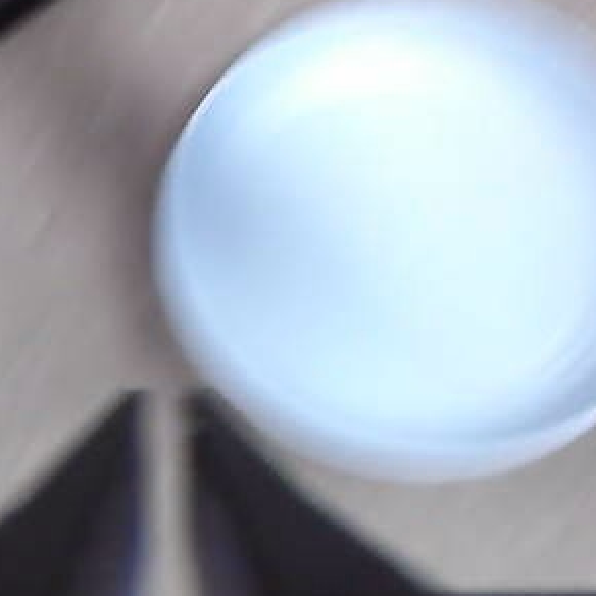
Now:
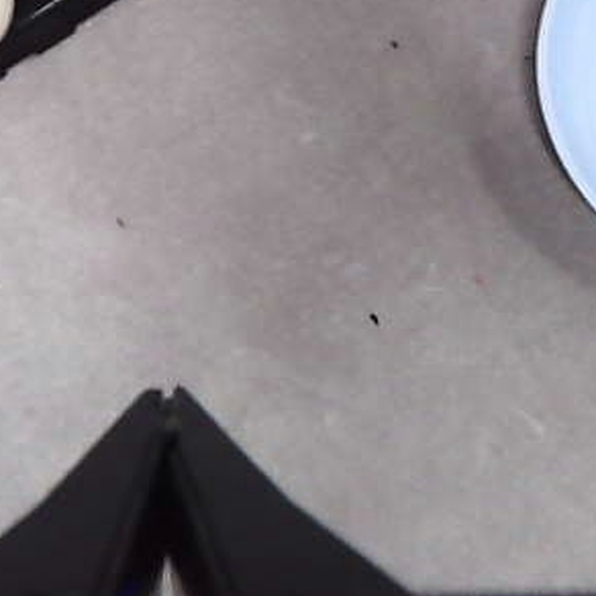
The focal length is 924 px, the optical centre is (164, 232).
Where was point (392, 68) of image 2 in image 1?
[25, 264]
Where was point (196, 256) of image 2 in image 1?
out of view
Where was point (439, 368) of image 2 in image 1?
hidden
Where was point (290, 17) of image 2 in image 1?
out of view
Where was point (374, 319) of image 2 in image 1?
hidden
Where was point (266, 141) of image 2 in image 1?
out of view
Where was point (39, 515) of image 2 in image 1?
on the gripper
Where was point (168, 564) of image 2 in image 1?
on the gripper
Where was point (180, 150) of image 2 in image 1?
out of view
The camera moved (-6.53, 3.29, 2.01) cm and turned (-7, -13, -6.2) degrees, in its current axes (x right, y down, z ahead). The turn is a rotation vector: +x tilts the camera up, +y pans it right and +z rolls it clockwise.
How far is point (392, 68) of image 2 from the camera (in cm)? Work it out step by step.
Match in image 1: (25, 264)
Lens distortion: small
With the camera's turn undone = (25, 264) rotated by (7, 13, 6.2) degrees = (239, 147)
Shift in x = 239 - 392 = -153 px
Pixels from centre = 239 - 164 = 75 px
Depth = (focal length · move right - pixels from centre · move ahead) / shift = (924 · (-6.53) - 75 · 2.01) / (-153) = (-6033.72 - 150.75) / (-153) = -6184.47 / (-153) = 40.4 cm
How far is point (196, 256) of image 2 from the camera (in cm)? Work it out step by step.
Match in image 1: out of view, so can't triangulate
Depth ≈ 41.4 cm
